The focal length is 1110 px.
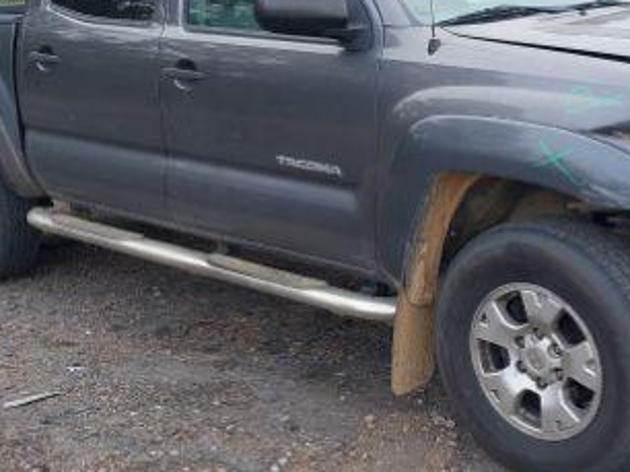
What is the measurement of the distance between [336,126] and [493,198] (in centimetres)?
61

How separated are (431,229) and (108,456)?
136cm

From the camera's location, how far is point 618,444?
10.6ft

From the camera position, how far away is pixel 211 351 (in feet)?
16.0

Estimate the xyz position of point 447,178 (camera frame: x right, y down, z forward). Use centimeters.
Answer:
(43, -19, 359)

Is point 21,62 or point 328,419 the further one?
point 21,62

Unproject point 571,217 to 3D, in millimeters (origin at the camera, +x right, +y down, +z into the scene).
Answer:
(827, -59, 3539)

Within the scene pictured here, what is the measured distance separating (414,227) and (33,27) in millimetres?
2492

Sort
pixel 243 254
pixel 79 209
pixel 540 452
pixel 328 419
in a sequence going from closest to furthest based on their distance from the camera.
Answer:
1. pixel 540 452
2. pixel 328 419
3. pixel 243 254
4. pixel 79 209

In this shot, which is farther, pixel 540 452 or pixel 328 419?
pixel 328 419

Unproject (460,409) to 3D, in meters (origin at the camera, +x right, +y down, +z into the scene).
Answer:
(0.48, 0.57, 3.68)

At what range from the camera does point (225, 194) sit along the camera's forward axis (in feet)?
14.4

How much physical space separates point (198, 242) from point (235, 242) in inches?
42.9

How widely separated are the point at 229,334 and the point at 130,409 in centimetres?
83

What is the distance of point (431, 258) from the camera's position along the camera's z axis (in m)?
3.71

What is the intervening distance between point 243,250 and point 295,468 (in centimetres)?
134

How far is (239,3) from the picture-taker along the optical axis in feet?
14.2

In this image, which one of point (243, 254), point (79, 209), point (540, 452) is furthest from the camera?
point (79, 209)

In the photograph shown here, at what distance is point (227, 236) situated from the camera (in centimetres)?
448

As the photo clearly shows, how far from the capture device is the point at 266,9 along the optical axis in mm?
3685

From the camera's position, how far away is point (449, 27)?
376 centimetres

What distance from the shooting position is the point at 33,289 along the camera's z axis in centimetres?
586

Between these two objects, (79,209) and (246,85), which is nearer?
(246,85)
